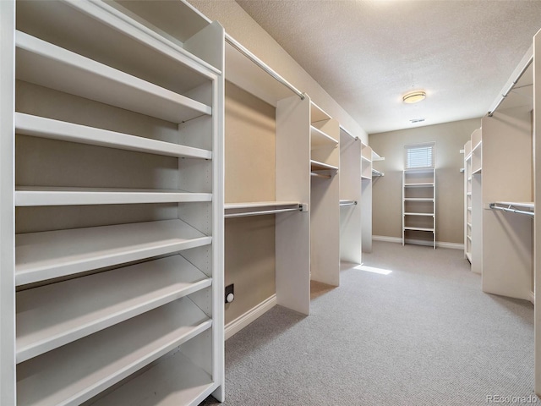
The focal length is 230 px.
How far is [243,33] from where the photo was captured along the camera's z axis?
190 centimetres

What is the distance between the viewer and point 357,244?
363cm

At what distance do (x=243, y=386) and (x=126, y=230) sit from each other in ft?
3.54

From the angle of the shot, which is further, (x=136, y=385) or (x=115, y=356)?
(x=136, y=385)

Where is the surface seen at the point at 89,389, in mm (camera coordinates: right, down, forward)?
(-611, 628, 773)

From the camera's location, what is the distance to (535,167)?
125 centimetres

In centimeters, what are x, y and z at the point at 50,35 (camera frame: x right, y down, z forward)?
(-86, -66, 90)

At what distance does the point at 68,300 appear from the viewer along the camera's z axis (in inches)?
34.1

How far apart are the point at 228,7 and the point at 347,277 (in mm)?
3123

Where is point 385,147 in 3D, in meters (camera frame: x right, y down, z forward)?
(2.82, -1.35, 5.60)

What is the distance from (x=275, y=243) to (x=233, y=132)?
1116 mm

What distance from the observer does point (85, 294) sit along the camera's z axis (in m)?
0.92

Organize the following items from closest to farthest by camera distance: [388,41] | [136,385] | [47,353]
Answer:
[47,353]
[136,385]
[388,41]

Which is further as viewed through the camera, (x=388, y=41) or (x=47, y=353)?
(x=388, y=41)

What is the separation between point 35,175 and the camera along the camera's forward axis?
0.91 meters

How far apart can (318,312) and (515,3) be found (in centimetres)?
304

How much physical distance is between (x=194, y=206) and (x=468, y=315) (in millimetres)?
2553

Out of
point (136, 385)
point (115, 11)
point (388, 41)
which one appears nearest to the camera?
point (115, 11)

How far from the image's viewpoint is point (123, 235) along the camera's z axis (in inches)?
40.2

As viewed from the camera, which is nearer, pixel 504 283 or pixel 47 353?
pixel 47 353

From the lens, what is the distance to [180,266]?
1.24 meters

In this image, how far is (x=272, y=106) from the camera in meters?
2.23

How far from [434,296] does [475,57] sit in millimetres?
2674
